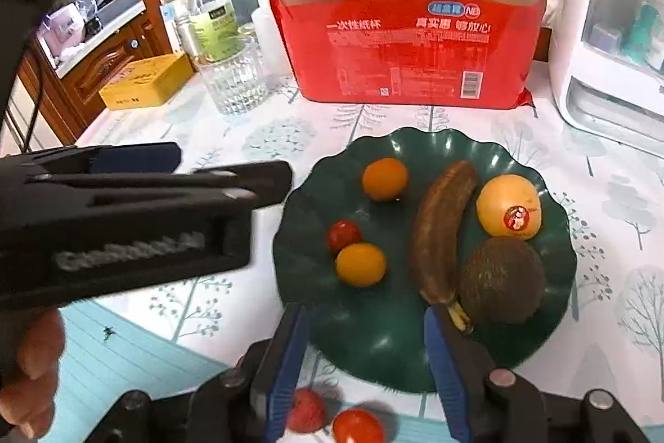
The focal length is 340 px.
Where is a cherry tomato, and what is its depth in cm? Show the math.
Position in the image: (344, 235)
Edges: (327, 241), (358, 227)
Apparent span = sqrt((358 - 327)**2 + (241 - 227)**2) = 34 px
Physical span ~ 2.7 cm
Depth = focal length * physical span / apparent span = 340 * 2.7 / 34 = 27.0 cm
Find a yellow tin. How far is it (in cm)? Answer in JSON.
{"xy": [147, 79], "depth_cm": 45.0}
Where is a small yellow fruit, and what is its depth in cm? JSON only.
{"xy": [360, 264], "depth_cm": 24.4}
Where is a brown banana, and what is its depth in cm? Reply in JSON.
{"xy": [440, 229], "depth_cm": 24.2}
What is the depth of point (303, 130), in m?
0.387
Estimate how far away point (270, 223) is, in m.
0.311
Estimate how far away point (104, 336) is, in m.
0.251
